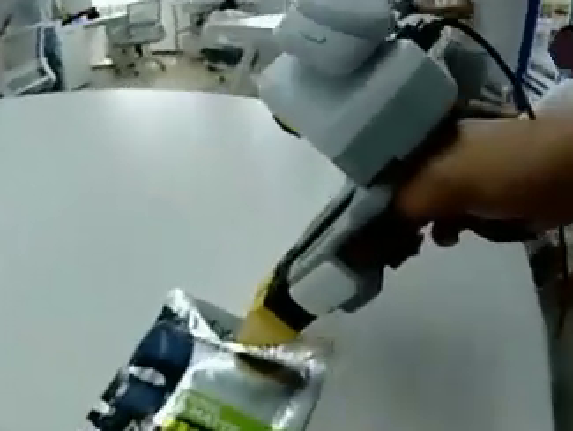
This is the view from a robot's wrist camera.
Estimate the distance that separates the spot at column 215, row 69 and the spot at column 80, row 46.
A) 1.389 m
B) 2.328 m
A
what depth is the spot at column 196, row 133 at
A) 0.504 m
B) 0.930 m
C) 0.148 m
D) 0.274 m
A
From this vantage point, how far off is the spot at column 263, row 378?
A) 0.211 m
B) 0.406 m
C) 1.498 m
D) 0.779 m
A
Estimate depth: the spot at column 90, row 288.
A) 0.470 m
B) 0.255 m
B
I want the one farther from the camera, the spot at column 166, row 53 or the spot at column 80, row 46.
A) the spot at column 80, row 46
B) the spot at column 166, row 53
B
Find the depth of the spot at column 215, row 69.
A) 15.822 m
B) 5.944 m
C) 9.698 m
D) 3.643 m
D
